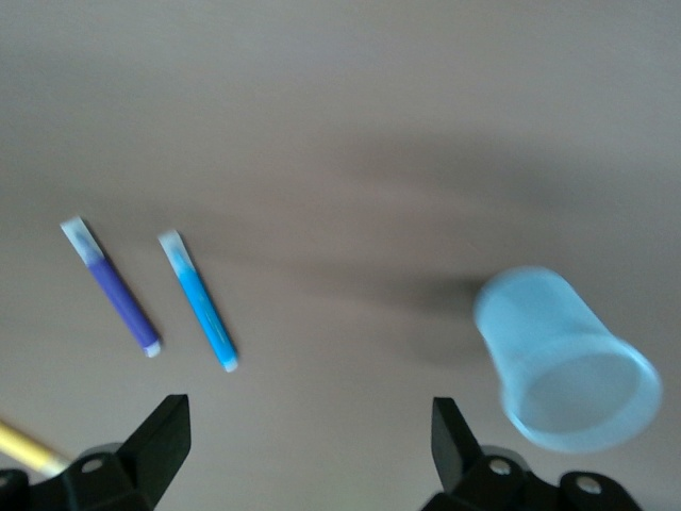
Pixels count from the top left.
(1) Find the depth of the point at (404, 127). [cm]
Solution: 28.0 centimetres
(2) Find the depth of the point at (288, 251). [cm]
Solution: 32.5 centimetres
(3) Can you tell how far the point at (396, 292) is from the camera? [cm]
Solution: 33.7 centimetres
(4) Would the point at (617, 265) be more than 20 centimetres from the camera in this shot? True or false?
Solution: true
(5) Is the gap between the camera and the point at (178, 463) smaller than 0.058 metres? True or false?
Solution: false
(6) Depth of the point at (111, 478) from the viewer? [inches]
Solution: 4.0 inches
